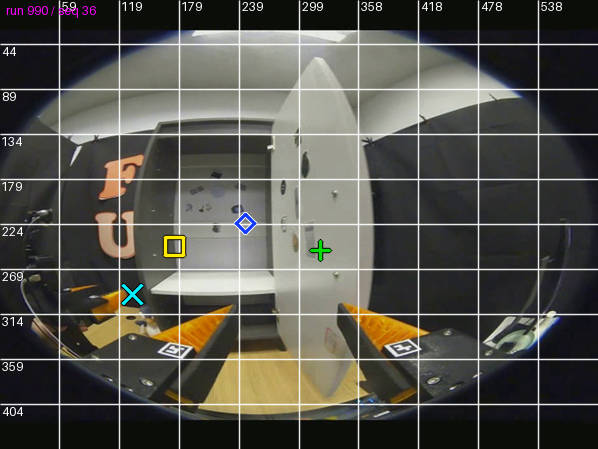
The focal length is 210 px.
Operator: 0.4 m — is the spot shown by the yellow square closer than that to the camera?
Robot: No
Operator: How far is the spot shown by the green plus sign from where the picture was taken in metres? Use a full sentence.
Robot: From where the picture was taken, the spot shown by the green plus sign is about 0.233 m away.
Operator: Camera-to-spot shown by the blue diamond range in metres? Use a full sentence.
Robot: The camera is separated from the spot shown by the blue diamond by 0.872 m.
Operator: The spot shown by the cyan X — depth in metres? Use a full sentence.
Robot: The photo places the spot shown by the cyan X at a depth of 0.822 m.
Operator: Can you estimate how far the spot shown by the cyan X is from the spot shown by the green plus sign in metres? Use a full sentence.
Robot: The spot shown by the green plus sign and the spot shown by the cyan X sit about 1.242 m from each other.
